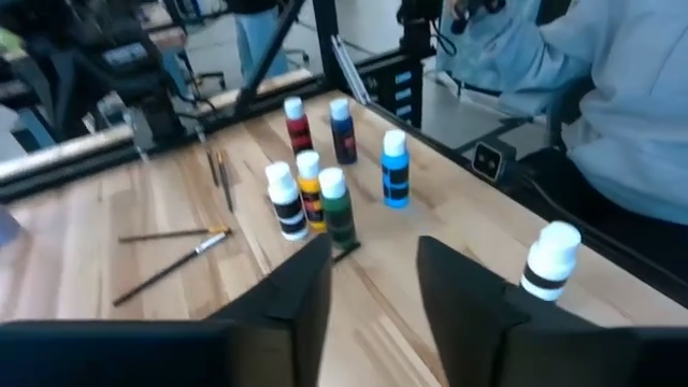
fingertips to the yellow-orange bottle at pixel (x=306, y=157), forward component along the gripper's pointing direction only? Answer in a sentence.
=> The axial distance from the jaws to the yellow-orange bottle at pixel (x=306, y=157) is 29 centimetres.
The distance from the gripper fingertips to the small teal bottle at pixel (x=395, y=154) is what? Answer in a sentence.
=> The separation between the fingertips and the small teal bottle at pixel (x=395, y=154) measures 31 centimetres.
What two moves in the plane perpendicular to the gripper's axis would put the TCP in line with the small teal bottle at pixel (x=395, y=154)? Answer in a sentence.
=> To line the gripper up with the small teal bottle at pixel (x=395, y=154) in its own frame, it should move 5 centimetres right and 4 centimetres down.
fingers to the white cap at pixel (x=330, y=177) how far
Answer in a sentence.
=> Measured from the fingertips, the white cap at pixel (x=330, y=177) is 26 centimetres away.
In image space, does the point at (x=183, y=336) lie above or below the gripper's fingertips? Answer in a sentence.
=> The point at (x=183, y=336) appears below the gripper's fingertips in the camera image.
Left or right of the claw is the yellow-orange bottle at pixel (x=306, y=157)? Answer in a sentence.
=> Compared with the jaws, the yellow-orange bottle at pixel (x=306, y=157) is off to the left.
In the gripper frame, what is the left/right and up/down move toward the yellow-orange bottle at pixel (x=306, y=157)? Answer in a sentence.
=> To line the gripper up with the yellow-orange bottle at pixel (x=306, y=157) in its own frame, it should move 6 centimetres left and 4 centimetres down.
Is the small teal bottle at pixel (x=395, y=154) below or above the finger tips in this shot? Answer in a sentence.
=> In the shot, the small teal bottle at pixel (x=395, y=154) is above the finger tips.
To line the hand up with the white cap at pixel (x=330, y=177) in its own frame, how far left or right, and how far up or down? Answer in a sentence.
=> In gripper coordinates, pointing the fingers straight at the white cap at pixel (x=330, y=177) calls for a shift of 3 centimetres left and 5 centimetres down.
